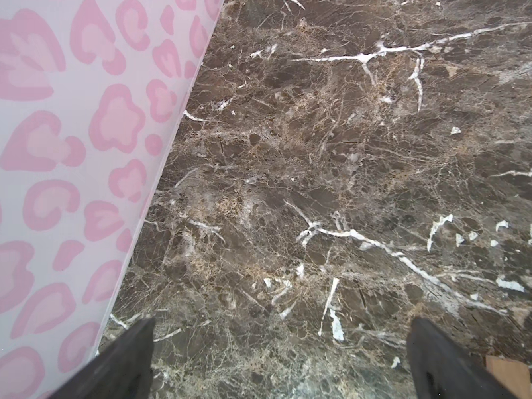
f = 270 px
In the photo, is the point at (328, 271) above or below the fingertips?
above
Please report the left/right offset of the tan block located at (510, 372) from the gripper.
184 mm right
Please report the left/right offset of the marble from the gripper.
178 mm right
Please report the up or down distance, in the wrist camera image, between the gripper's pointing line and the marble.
30 mm up
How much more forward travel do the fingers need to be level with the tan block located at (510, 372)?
63 mm
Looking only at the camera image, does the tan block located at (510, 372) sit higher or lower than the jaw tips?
lower
